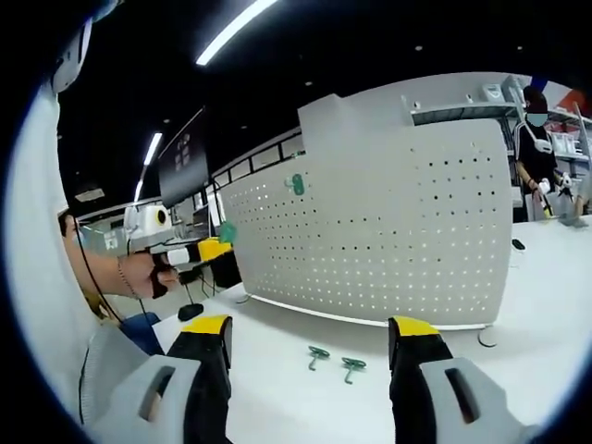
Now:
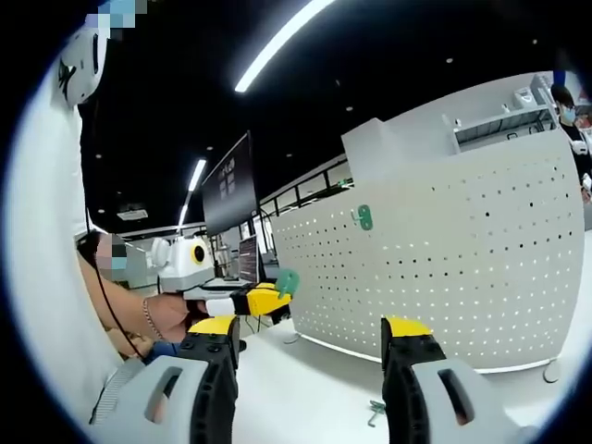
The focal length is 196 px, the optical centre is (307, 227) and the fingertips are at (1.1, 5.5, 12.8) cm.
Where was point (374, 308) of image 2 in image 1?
[315, 266]
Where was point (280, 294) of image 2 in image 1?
[221, 240]
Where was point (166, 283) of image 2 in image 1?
[136, 243]
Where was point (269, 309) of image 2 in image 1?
[215, 254]
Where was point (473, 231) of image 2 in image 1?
[408, 200]
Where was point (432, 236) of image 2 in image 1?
[370, 201]
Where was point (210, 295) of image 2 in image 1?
[170, 248]
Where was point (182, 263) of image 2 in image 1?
[148, 224]
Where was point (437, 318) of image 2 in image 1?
[376, 273]
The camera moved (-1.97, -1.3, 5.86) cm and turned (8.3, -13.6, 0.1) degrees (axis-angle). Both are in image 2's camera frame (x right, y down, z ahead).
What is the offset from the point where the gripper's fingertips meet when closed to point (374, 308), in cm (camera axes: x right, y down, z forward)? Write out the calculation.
Same point in image 1: (315, 266)
Lens distortion: too large to triangulate
Estimated depth ≈ 34.1 cm
Right of the camera ≈ 13.0 cm
Down from the camera ≈ 15.7 cm
Offset = (right, down, depth) - fingertips = (13.0, 15.7, 34.1) - (1.1, 5.5, 12.8) = (11.9, 10.2, 21.3) cm
Would closing now pinch that exact spot? no
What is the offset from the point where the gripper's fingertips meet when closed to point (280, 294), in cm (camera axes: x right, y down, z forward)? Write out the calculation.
Same point in image 1: (221, 240)
Lens distortion: too large to triangulate
Estimated depth ≈ 20.6 cm
Right of the camera ≈ -2.9 cm
Down from the camera ≈ 7.4 cm
Offset = (right, down, depth) - fingertips = (-2.9, 7.4, 20.6) - (1.1, 5.5, 12.8) = (-4.0, 1.9, 7.8) cm
Would closing now pinch that exact spot? no
